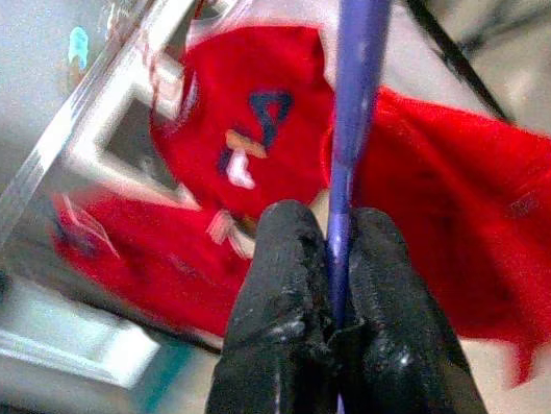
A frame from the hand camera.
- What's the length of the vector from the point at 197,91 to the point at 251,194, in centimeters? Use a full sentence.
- Between the point at 197,91 and the point at 251,194, the distance is 23.4 centimeters.
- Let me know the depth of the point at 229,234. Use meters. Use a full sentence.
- From the viewpoint of this photo, the point at 229,234 is 0.683 meters away.
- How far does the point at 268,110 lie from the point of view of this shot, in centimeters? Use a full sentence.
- In this image, the depth of the point at 268,110 is roughly 73.9 centimeters.
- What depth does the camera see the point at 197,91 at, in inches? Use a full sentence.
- From where the picture was taken, the point at 197,91 is about 29.1 inches away.
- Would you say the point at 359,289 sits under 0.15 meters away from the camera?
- Yes
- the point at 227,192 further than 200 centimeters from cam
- No
